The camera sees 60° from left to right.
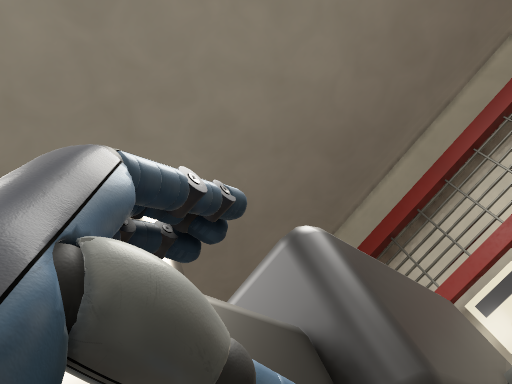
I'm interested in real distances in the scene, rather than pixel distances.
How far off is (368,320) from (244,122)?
277.3cm

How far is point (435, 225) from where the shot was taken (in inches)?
120.21

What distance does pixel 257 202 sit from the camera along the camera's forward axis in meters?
3.486

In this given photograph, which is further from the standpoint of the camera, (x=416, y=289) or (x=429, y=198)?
(x=429, y=198)

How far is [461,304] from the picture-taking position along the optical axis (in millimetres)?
2885

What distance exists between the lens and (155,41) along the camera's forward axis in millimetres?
2602

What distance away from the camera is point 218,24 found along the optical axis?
8.769 ft

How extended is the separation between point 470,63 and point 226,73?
200.2cm

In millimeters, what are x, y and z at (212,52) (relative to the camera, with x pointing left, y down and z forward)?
(272, -871, 2749)

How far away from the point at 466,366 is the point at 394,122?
3331 millimetres

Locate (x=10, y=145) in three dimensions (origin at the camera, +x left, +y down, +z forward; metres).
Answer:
(1.468, -0.278, 2.633)

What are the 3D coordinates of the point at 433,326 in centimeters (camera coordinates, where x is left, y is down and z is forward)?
(-18.2, 13.8, 45.1)

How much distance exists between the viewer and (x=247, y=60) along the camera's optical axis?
9.357 ft

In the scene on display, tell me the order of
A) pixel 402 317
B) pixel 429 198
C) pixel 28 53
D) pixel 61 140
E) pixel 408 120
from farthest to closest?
1. pixel 408 120
2. pixel 429 198
3. pixel 61 140
4. pixel 28 53
5. pixel 402 317

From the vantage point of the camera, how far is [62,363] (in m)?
0.070

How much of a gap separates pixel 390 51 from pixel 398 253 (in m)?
1.460

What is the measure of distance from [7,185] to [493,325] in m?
2.835

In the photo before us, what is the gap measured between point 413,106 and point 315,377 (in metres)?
3.484

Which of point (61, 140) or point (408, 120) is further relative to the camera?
point (408, 120)

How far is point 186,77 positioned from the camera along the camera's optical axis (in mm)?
2776

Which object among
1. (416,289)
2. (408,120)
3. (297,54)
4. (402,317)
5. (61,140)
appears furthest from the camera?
(408,120)

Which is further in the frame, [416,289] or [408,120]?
[408,120]

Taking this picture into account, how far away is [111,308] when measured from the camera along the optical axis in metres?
0.075
